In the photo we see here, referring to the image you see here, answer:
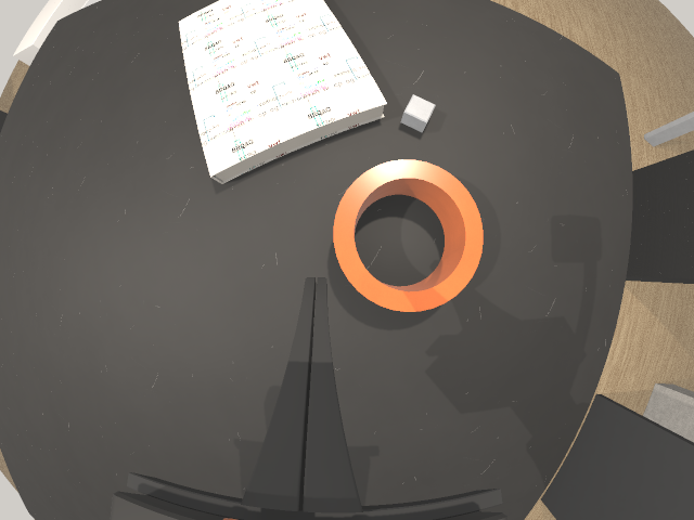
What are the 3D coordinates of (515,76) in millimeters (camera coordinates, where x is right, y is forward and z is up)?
(182, 235, 198)

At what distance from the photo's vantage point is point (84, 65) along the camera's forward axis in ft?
0.827

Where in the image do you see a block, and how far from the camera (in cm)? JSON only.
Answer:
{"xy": [418, 113], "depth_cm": 21.6}

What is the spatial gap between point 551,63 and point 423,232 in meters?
0.282

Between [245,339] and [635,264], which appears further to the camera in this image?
[635,264]

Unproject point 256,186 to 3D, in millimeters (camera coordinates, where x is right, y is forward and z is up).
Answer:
(-78, 240, 63)

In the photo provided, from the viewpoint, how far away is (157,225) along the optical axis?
24.2 cm

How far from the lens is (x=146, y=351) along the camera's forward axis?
240 millimetres

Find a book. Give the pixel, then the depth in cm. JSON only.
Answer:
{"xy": [271, 80], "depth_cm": 21.6}

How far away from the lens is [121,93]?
0.810 feet

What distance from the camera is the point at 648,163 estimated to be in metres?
1.034

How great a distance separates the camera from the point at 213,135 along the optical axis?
21.7 cm

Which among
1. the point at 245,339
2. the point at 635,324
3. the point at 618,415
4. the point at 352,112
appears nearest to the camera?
the point at 352,112

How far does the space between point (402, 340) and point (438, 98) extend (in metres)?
0.223

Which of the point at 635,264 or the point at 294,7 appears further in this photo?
the point at 635,264

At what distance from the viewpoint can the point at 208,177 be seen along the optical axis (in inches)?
9.49

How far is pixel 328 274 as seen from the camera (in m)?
0.237

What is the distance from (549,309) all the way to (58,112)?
0.702 metres

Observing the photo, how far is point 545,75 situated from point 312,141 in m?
0.281
